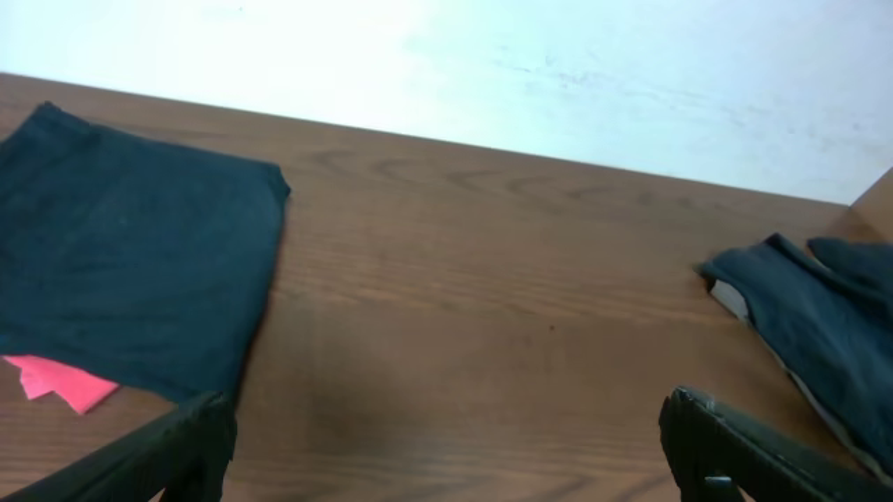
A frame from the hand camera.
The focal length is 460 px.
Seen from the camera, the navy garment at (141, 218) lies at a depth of three hundred ninety-nine millimetres.
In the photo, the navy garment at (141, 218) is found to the left of the gripper.
